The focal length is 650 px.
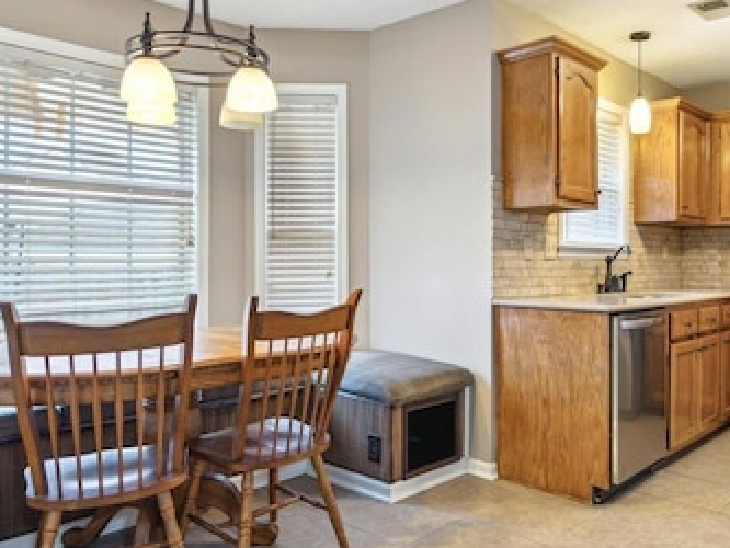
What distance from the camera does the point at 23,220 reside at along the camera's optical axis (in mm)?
3284

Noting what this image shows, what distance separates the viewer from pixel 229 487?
270 centimetres

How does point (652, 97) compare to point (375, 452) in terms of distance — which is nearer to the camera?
point (375, 452)

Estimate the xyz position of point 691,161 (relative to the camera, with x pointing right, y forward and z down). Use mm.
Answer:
(2371, 4492, -819)

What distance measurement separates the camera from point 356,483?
3387 mm

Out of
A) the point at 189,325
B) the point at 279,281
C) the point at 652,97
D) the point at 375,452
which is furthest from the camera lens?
the point at 652,97

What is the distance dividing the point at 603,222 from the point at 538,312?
1446mm

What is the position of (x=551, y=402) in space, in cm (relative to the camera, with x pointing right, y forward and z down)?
(94, 321, 65)

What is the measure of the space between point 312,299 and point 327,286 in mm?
123

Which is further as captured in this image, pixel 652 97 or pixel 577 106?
pixel 652 97

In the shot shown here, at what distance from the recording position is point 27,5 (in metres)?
3.27

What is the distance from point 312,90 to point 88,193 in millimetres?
1369

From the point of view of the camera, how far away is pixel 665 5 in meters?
3.43

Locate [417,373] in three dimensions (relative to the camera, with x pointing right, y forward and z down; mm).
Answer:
(278, 3307, 505)

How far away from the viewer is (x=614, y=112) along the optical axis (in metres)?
4.35

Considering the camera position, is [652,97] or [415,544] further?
[652,97]

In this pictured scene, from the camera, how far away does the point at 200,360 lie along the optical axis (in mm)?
2346

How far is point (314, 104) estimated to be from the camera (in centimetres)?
400

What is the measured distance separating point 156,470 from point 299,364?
0.57 m

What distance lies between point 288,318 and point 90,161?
1.79 m

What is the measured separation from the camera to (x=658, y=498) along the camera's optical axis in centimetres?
308

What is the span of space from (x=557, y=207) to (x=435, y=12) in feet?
4.30

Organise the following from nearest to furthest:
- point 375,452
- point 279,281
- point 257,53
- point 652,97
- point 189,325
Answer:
point 189,325 → point 257,53 → point 375,452 → point 279,281 → point 652,97
